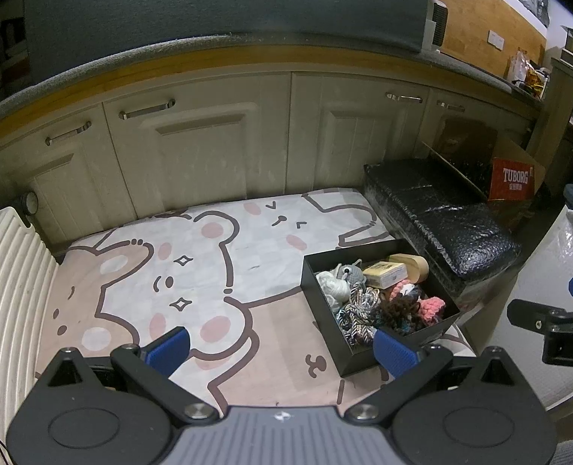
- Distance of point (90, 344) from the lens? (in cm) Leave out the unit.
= 34.6
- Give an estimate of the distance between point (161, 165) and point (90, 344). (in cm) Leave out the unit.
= 36.1
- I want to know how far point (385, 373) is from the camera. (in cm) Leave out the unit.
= 33.6
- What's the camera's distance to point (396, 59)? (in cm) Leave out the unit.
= 45.1
